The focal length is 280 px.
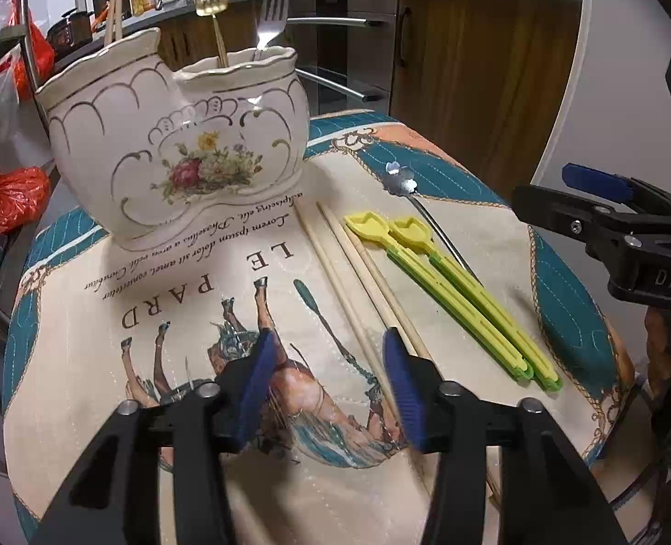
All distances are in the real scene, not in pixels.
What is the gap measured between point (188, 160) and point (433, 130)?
55.5 cm

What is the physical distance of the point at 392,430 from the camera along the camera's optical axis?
103mm

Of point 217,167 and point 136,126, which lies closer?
point 136,126

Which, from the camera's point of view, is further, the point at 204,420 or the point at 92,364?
the point at 92,364

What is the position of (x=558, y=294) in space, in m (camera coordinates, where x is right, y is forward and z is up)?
(0.145, 0.142, -0.015)

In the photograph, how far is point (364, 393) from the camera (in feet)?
0.372

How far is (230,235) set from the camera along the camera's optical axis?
6.65 inches

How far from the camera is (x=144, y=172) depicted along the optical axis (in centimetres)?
11.9

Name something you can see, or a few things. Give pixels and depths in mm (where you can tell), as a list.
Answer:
- ceramic utensil holder (178, 150): 129 mm
- loose chopsticks (364, 278): 151 mm
- tabletop (565, 297): 140 mm
- gold fork (211, 7)
- silver fork (271, 11)

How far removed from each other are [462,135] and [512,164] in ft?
0.409

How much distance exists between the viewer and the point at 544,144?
324 mm

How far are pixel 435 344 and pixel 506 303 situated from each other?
54mm

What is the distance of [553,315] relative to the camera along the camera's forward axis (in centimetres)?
13.3

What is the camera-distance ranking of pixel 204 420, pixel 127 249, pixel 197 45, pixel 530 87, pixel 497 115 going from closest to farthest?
1. pixel 204 420
2. pixel 127 249
3. pixel 530 87
4. pixel 497 115
5. pixel 197 45

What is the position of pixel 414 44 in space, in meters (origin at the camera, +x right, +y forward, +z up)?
(0.172, 0.437, 0.479)

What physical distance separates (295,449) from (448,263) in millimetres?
120

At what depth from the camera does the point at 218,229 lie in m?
0.171

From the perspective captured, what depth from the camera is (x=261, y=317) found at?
0.135 meters
